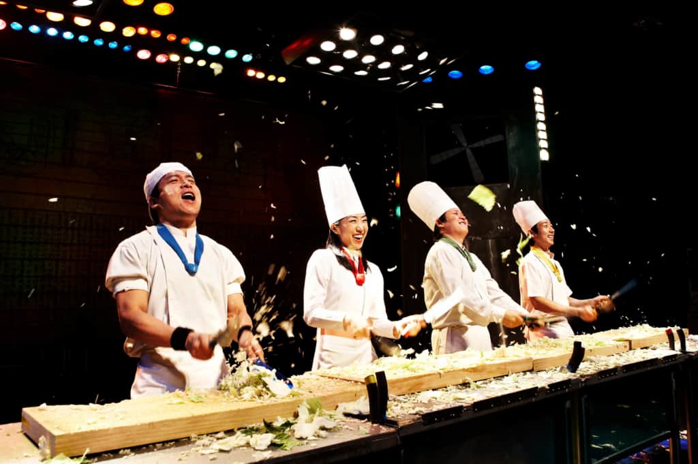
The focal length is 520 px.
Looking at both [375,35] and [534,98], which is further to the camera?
[534,98]

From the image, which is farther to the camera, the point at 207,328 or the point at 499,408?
the point at 207,328

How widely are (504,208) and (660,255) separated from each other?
226cm

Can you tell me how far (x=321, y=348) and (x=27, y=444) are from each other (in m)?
1.71

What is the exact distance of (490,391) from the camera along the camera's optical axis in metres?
1.89

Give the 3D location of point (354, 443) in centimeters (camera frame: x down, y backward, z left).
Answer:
(54, -132, -1)

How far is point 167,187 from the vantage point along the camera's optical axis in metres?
2.25

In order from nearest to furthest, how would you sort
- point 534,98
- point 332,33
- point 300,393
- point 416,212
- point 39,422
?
point 39,422 → point 300,393 → point 332,33 → point 416,212 → point 534,98

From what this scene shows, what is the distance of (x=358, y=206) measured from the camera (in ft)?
10.5

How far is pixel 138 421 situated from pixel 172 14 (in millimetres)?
2832

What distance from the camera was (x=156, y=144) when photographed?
14.8ft

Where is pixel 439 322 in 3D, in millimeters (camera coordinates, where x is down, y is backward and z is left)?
(559, -3182, -561)

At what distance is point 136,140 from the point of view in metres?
4.44

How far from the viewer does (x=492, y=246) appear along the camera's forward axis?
537cm

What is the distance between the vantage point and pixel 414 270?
209 inches

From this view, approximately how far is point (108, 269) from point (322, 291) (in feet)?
3.92

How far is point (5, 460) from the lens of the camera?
1.18 m

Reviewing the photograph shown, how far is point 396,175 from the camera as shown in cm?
542

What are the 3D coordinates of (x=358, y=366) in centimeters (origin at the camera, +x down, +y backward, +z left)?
(56, -214, -4)

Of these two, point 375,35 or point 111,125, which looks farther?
point 111,125

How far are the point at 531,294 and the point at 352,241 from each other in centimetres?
176

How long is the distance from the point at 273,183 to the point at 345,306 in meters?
2.44

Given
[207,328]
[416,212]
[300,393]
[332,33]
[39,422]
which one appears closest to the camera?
[39,422]
